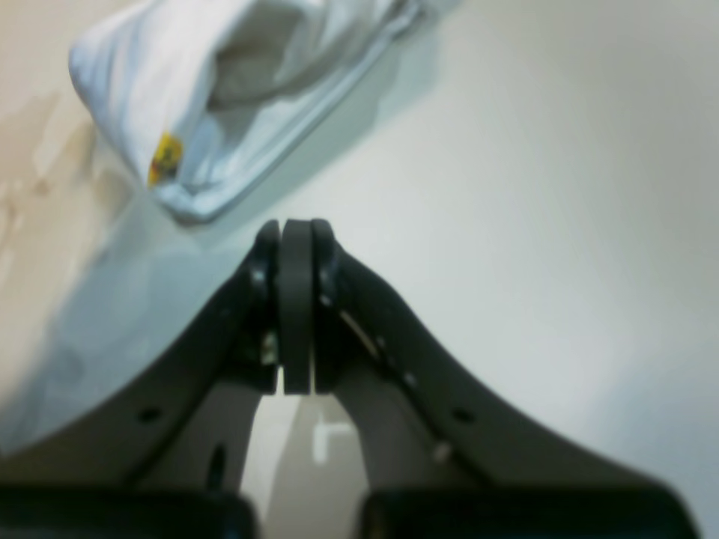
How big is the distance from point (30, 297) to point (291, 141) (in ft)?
0.701

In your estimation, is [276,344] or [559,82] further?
[559,82]

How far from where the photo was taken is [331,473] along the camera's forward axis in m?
0.191

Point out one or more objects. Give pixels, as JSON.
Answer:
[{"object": "shirt", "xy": [240, 90]}]

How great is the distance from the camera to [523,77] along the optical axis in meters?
0.224

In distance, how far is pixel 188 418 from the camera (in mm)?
56

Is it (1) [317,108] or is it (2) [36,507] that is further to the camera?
(1) [317,108]

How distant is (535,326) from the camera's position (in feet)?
0.616

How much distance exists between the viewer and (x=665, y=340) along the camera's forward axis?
0.573 ft

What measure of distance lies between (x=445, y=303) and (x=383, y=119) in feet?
0.371

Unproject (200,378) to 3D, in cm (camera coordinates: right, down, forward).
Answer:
(-2.5, 1.7, 6.4)

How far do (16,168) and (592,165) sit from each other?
0.406m

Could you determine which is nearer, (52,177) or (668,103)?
(668,103)

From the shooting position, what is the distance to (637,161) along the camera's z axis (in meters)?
0.198

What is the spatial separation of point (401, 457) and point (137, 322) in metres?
0.225

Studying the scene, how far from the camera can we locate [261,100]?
25.4 centimetres

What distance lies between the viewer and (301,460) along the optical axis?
195 millimetres

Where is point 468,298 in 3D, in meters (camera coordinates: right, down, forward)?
(0.051, 0.014, 0.197)
